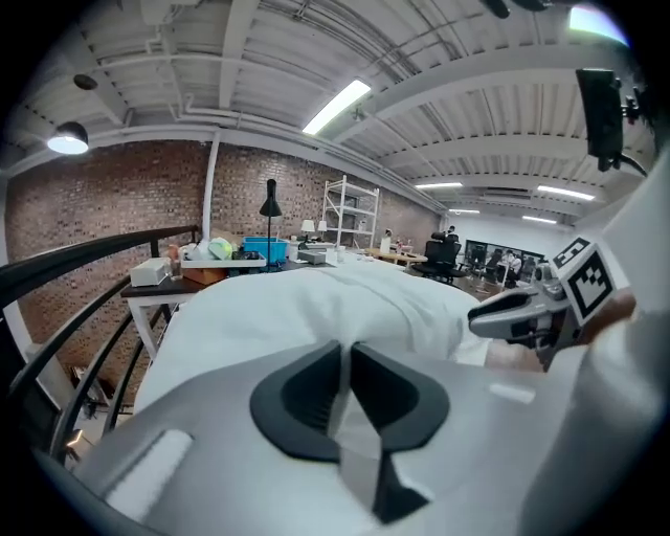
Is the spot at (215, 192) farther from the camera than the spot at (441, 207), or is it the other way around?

The spot at (441, 207).

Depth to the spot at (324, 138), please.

About 2.34 m.

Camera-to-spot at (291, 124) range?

About 2.23 m.

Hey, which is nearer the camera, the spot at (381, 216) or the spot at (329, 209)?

The spot at (329, 209).

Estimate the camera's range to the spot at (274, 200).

About 0.81 m.

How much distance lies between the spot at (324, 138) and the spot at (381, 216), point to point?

About 2.56 m.

